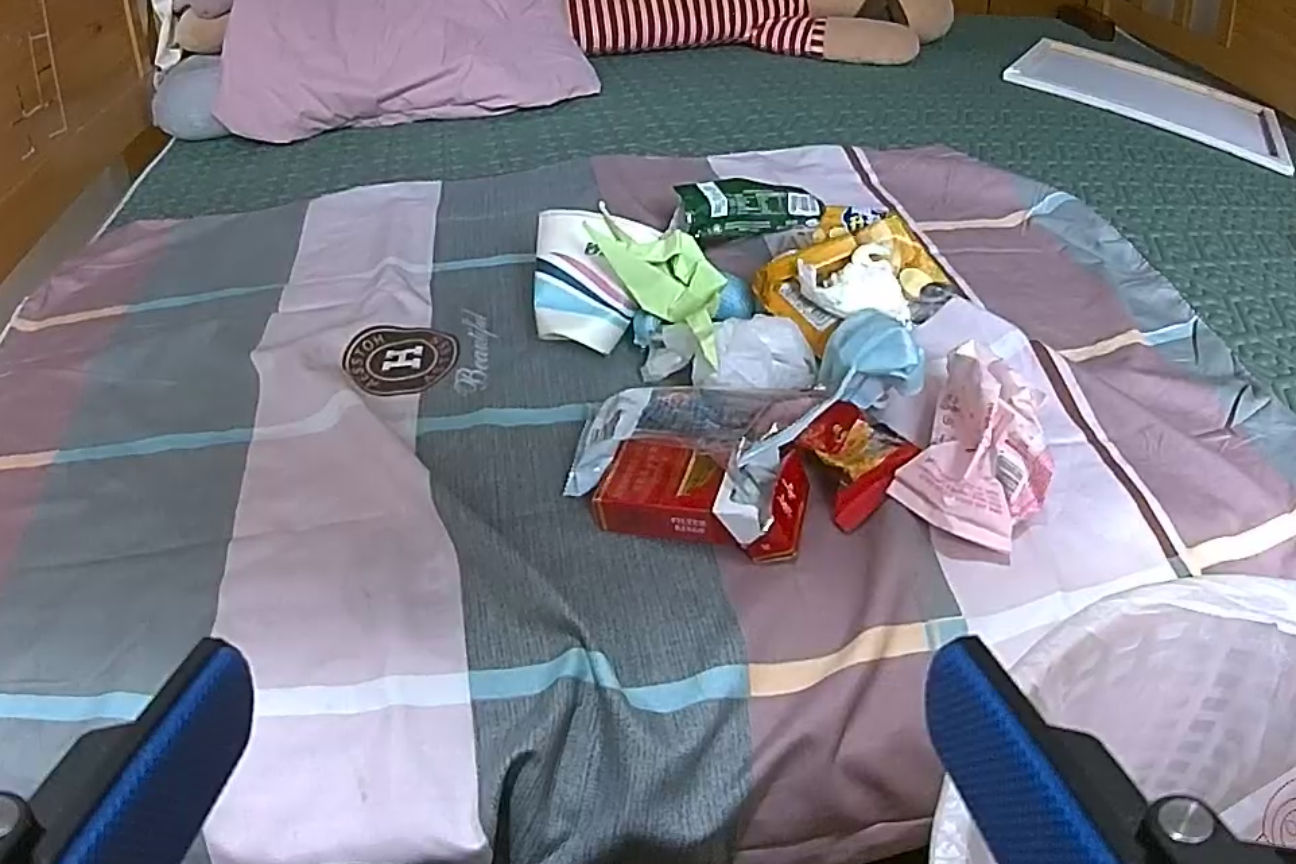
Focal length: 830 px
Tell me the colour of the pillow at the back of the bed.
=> The pillow is pinkish purple.
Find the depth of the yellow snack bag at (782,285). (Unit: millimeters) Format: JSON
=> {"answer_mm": 512}
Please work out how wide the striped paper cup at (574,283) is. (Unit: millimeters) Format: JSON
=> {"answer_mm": 57}
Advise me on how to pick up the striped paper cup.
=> Grip it gently by its sides so that the thin paper isn't crushed.
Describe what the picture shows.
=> A pile of crumpled wrappers, packets and other litter lies on a striped cloth spread over a bed, with two blue-padded gripper fingers in the foreground and a white plastic bag at the lower right.
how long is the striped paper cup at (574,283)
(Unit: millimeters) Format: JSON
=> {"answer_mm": 86}
